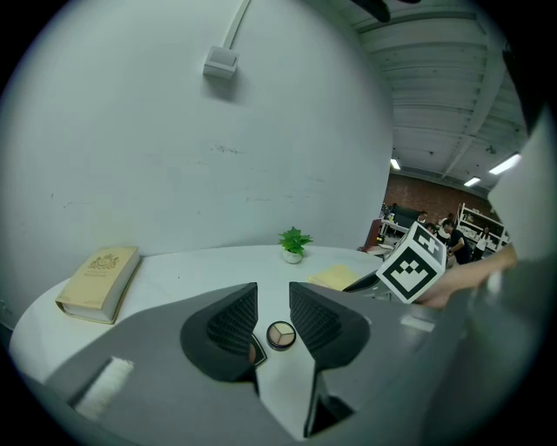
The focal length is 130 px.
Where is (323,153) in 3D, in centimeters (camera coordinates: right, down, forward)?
(22.9, -32.4, 57.4)

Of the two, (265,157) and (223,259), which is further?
(265,157)

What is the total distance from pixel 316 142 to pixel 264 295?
0.619 meters

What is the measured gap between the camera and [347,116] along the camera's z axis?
60.0cm

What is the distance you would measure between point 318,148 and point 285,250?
0.485m

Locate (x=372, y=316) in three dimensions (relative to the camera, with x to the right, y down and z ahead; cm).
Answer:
(4.5, 4.4, 4.4)

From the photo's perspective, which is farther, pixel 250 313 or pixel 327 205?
pixel 327 205

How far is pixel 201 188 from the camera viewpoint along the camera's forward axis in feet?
1.131

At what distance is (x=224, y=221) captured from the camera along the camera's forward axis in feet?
1.365

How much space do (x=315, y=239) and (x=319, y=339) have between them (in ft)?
2.330

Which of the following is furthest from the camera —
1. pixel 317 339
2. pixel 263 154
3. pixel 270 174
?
pixel 270 174

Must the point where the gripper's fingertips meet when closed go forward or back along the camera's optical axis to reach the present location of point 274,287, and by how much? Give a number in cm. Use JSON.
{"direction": "forward", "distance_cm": 18.7}

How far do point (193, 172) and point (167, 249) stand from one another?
249 millimetres

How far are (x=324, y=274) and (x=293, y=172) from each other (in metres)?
0.395

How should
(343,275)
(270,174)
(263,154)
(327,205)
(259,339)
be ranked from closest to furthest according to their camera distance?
1. (259,339)
2. (343,275)
3. (263,154)
4. (270,174)
5. (327,205)

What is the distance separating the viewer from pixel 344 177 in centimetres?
74.0

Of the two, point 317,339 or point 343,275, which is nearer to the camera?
point 317,339

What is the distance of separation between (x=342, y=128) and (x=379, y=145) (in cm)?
82.0

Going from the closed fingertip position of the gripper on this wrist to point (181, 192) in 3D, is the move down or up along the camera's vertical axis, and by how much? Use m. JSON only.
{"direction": "up", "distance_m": 0.131}

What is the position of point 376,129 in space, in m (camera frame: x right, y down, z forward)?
(0.921, -0.838, 0.881)

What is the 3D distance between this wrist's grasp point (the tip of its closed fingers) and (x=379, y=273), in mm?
138

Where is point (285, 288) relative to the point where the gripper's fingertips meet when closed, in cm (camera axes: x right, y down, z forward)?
(1.6, 11.3, 18.9)

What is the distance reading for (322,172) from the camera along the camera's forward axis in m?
0.610

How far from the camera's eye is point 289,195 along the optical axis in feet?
1.758

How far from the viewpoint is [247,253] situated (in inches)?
16.49

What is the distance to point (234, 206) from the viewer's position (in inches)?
16.47

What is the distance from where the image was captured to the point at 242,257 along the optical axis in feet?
1.301
